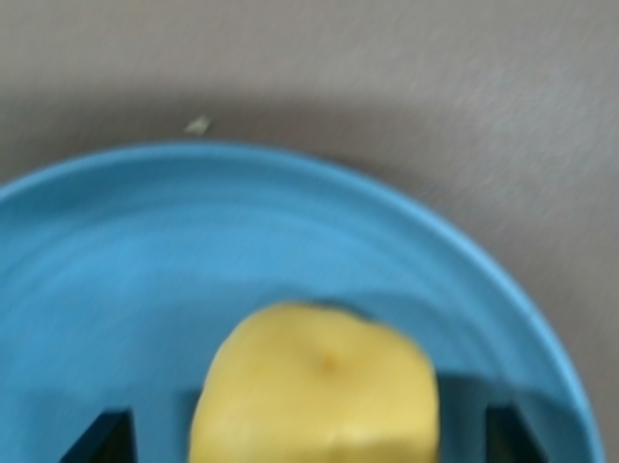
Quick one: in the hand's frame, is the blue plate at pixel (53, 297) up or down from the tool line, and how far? Up 37 millimetres.
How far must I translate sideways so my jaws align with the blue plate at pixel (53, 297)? Left 67 millimetres.
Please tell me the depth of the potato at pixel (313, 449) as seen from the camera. 130 millimetres.
